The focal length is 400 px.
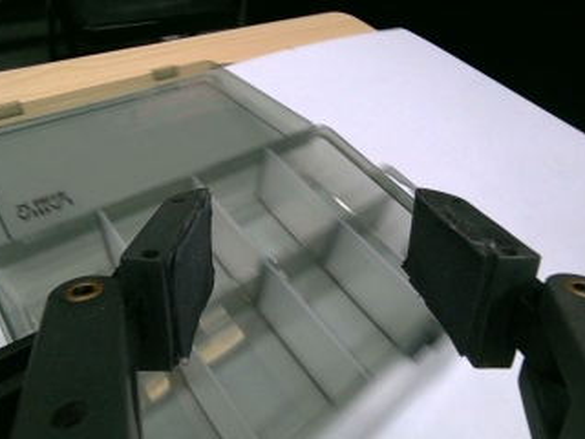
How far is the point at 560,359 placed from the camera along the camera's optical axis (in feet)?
0.20

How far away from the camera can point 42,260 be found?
18.3 cm

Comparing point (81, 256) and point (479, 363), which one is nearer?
point (479, 363)

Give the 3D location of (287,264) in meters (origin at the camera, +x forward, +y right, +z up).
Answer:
(0.206, -0.002, -0.023)

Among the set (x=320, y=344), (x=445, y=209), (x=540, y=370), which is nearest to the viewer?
(x=540, y=370)

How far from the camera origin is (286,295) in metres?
0.17

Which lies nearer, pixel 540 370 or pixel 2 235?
pixel 540 370

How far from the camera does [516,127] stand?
15.23 inches

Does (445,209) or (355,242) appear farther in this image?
(355,242)

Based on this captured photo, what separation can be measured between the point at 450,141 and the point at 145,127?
0.25m

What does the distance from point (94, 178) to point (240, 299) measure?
0.380ft

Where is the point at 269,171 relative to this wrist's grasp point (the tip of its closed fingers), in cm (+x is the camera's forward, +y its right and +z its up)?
(12.6, -1.7, 2.4)

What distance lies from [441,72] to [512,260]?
0.41 m

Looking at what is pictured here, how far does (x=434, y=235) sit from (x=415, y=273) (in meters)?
0.01

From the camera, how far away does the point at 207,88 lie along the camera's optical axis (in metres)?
0.31

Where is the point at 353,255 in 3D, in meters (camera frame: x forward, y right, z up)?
(0.205, 0.031, -0.018)

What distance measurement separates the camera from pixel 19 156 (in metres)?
0.24

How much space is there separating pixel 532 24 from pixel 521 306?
77.6cm

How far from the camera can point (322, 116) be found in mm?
334

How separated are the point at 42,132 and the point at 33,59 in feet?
4.75

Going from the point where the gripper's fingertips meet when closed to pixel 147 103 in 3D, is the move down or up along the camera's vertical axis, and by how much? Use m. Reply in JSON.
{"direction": "up", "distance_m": 0.081}

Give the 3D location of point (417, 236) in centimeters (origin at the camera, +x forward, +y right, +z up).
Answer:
(10.3, 3.2, -0.5)

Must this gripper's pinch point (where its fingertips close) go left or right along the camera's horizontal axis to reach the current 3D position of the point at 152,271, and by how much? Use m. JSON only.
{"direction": "left", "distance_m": 0.028}

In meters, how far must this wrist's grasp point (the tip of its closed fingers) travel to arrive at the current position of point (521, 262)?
0.05

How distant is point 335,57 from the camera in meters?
0.41

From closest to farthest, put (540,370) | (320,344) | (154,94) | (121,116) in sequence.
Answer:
(540,370) → (320,344) → (121,116) → (154,94)

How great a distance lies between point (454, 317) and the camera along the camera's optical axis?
0.286 feet
